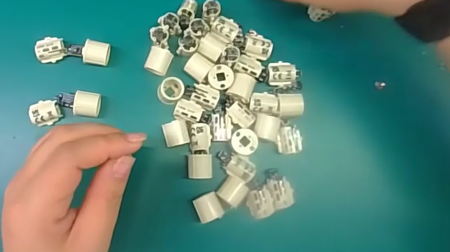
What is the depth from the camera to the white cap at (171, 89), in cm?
31.2
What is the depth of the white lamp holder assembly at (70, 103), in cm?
30.9
